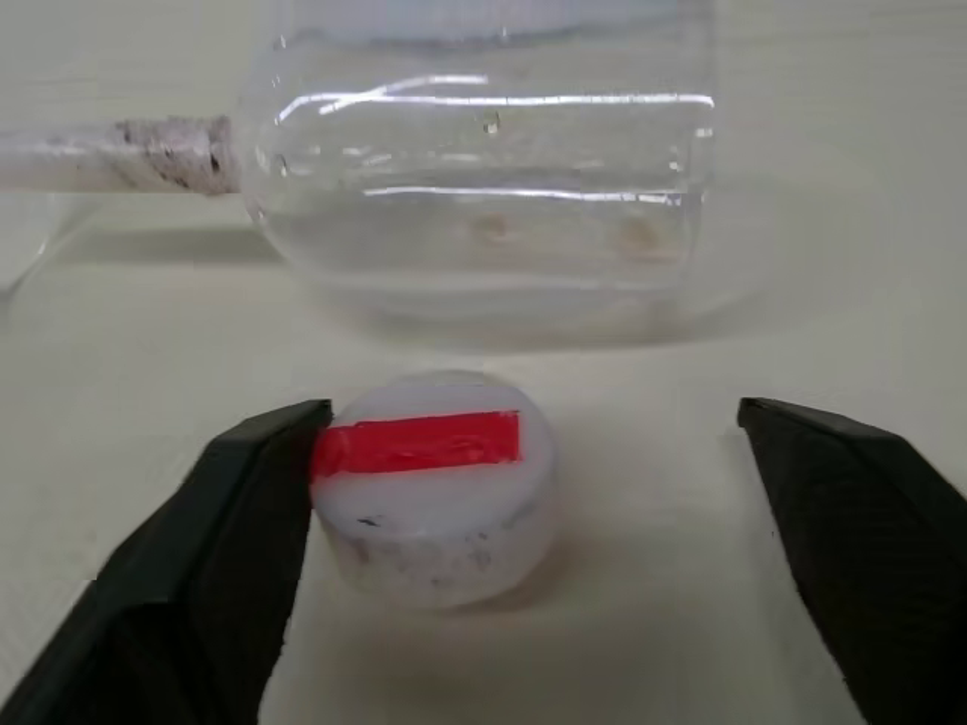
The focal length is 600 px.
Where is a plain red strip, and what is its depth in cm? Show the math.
Location: (469, 438)
Endpoints: (314, 452), (519, 435)
Apparent span = sqrt((519 - 314)^2 + (452 - 435)^2) = 206 px
Physical span ≈ 3.0 cm
Depth = focal length * physical span / apparent span = 600 * 3.0 / 206 = 8.7 cm
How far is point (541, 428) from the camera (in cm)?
8.7
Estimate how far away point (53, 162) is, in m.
0.129
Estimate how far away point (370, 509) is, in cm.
7.9
